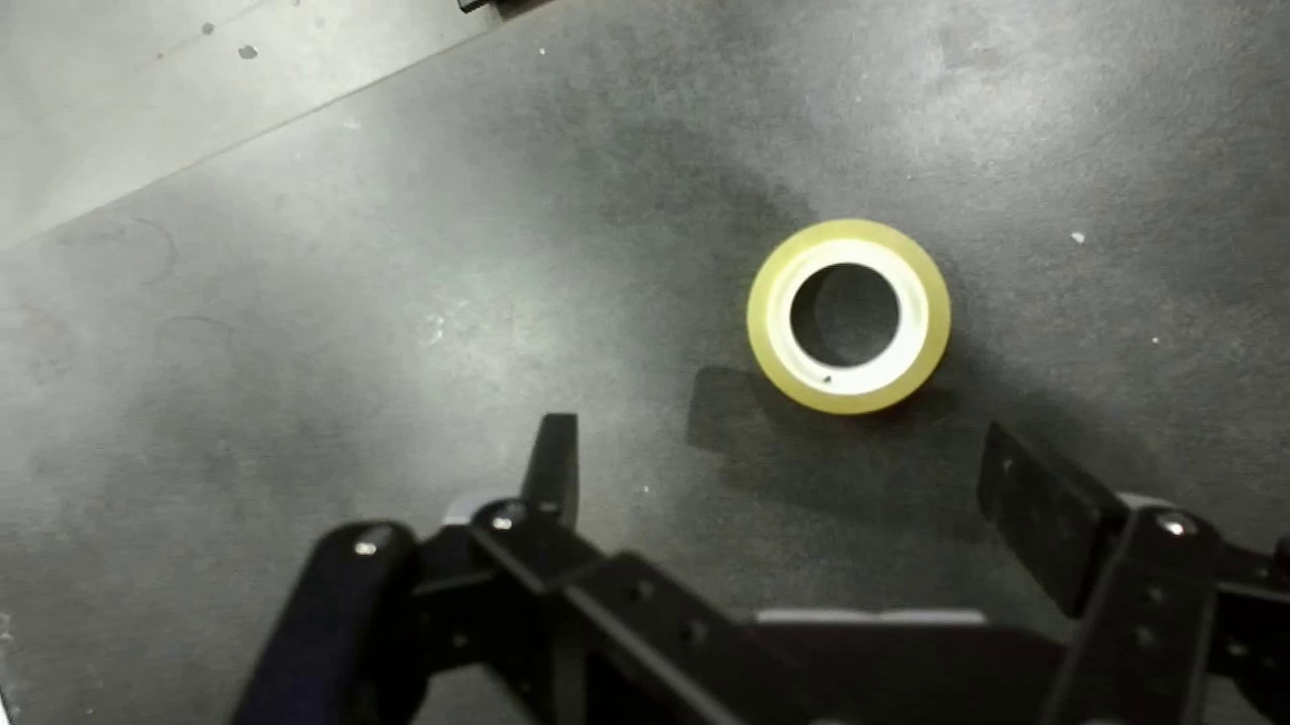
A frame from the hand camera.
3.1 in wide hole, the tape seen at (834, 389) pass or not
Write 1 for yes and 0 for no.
1
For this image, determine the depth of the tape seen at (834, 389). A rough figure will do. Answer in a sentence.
The estimated depth of the tape seen at (834, 389) from the camera is 0.18 m.
